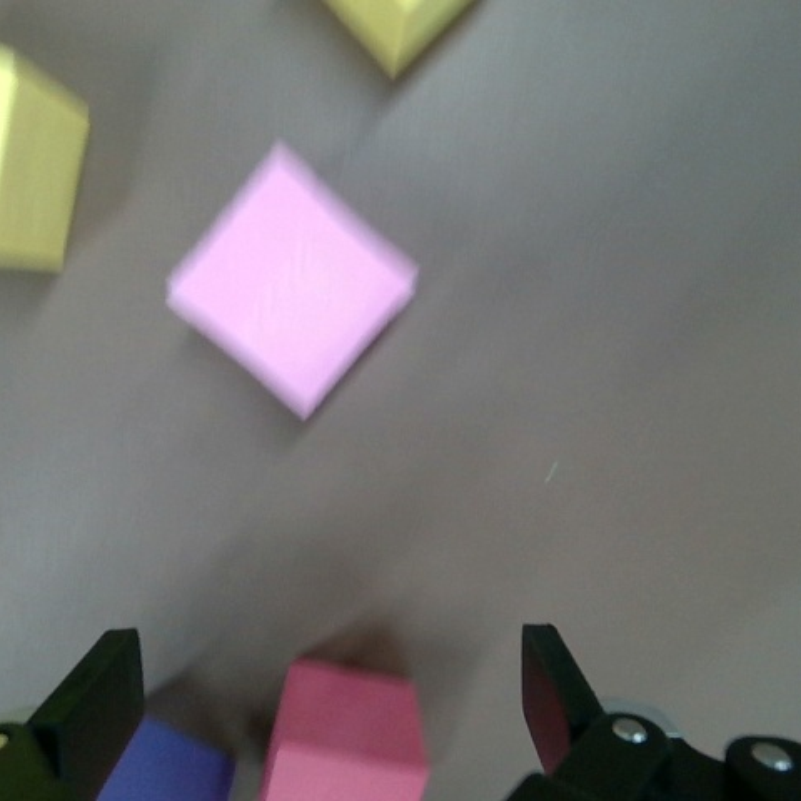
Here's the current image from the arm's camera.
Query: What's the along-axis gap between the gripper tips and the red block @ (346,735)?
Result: 3.5 inches
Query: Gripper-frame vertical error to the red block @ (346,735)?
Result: Down: 3.4 inches
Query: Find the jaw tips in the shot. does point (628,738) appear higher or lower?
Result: Lower
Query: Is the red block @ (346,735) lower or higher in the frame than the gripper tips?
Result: Lower
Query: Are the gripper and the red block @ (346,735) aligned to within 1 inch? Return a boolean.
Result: False
